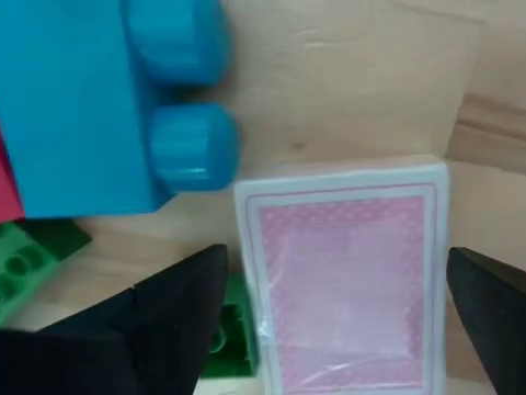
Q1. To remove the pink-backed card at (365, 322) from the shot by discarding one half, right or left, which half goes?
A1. Right

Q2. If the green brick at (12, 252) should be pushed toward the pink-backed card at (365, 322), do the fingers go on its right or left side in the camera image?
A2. Left

